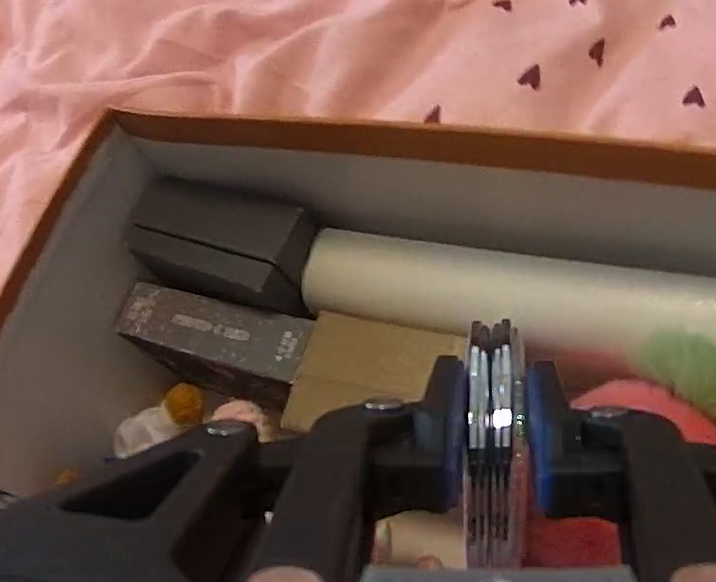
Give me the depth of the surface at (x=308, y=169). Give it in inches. The surface at (x=308, y=169) sits about 9.4 in away.
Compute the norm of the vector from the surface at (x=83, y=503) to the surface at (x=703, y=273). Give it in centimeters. Straight line: 19.1 cm.
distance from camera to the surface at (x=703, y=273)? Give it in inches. It's 8.1 in away.
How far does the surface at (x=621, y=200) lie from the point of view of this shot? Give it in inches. Close to 7.4 in.
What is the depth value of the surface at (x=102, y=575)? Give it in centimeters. I'd estimate 6.0 cm.
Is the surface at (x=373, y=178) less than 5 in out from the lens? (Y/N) N
